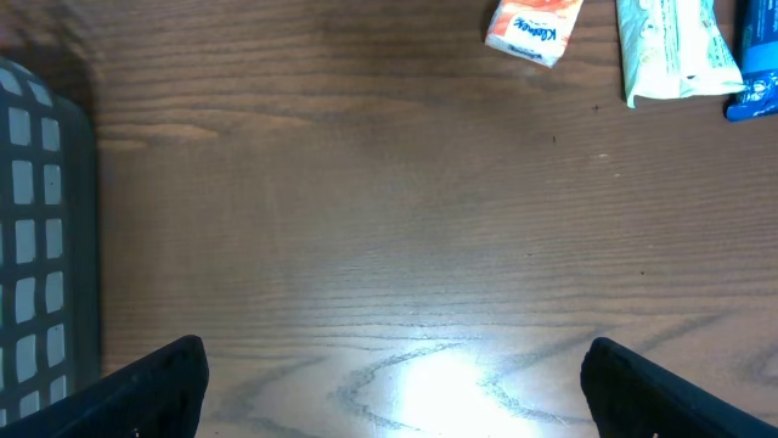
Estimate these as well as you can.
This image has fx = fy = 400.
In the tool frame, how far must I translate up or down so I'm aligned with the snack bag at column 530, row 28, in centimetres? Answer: Up by 7.2 centimetres.
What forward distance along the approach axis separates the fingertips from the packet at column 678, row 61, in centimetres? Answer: About 22.1 centimetres.
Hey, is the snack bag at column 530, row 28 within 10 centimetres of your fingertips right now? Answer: Nope.
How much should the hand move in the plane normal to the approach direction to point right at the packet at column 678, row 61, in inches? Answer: Right by 7.8 inches and up by 2.0 inches.
